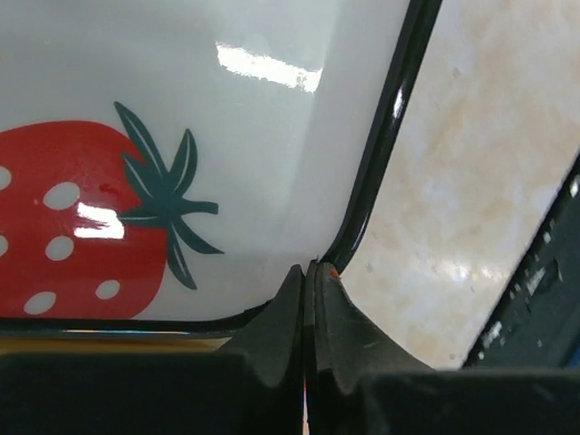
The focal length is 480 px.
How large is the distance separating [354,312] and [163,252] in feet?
0.23

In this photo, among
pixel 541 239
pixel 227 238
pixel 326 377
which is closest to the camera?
pixel 326 377

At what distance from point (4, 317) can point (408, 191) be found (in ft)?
0.44

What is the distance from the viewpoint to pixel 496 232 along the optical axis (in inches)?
7.44

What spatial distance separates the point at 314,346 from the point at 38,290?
3.75 inches

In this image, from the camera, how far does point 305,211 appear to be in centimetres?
15.8

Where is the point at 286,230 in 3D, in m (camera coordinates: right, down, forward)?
(-0.001, 0.004, 0.159)

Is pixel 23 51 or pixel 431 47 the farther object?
pixel 431 47

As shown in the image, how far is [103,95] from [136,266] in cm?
5.3

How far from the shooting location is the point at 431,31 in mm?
143

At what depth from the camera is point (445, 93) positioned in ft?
0.50

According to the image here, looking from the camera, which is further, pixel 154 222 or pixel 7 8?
pixel 154 222

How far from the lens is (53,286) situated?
0.14 m

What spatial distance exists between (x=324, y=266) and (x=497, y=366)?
126mm

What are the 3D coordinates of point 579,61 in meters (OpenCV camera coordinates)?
(0.103, -0.055, 0.164)

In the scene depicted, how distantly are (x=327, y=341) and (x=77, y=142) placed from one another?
0.283ft

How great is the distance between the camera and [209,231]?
152 mm

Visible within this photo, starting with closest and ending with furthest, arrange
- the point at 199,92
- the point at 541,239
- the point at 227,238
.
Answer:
1. the point at 199,92
2. the point at 227,238
3. the point at 541,239

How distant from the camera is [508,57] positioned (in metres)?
0.15

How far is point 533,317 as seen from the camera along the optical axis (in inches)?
8.62

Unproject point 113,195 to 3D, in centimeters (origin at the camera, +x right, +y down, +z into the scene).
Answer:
(-5.0, -0.6, 13.8)

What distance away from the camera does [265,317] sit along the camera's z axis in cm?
10.3
